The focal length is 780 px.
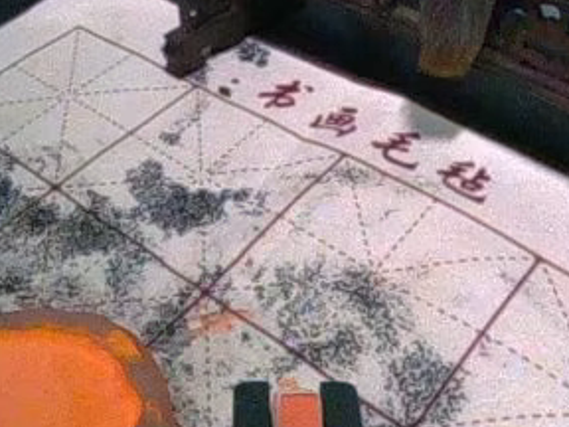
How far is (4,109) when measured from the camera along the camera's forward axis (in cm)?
41.3

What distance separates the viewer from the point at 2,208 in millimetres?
363

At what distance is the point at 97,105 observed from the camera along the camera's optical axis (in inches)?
16.20

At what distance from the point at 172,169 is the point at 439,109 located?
13.7cm

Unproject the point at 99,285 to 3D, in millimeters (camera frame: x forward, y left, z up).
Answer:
(331, 78, -30)

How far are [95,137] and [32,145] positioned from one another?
32mm

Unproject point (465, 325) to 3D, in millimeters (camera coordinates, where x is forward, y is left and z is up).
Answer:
(308, -70, -43)

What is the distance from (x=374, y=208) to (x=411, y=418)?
0.10 m

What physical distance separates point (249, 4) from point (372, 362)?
225mm

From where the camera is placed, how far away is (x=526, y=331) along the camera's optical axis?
30.5 cm

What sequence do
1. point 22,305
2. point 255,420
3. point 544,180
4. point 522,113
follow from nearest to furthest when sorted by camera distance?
point 255,420 → point 22,305 → point 544,180 → point 522,113

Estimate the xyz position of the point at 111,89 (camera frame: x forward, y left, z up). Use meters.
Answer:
(0.419, 0.095, 0.068)

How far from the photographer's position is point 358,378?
11.68 inches

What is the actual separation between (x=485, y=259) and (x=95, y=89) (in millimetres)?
225

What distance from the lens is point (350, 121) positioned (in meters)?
0.39

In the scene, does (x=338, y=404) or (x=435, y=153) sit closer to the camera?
(x=338, y=404)

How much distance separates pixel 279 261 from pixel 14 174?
14.2cm

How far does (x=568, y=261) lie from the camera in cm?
32.7

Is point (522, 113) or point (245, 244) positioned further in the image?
point (522, 113)

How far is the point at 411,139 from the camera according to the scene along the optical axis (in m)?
0.38

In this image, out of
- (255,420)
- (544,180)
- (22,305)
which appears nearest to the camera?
(255,420)

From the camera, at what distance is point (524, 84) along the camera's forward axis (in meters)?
0.33

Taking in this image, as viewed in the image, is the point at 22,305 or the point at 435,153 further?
the point at 435,153
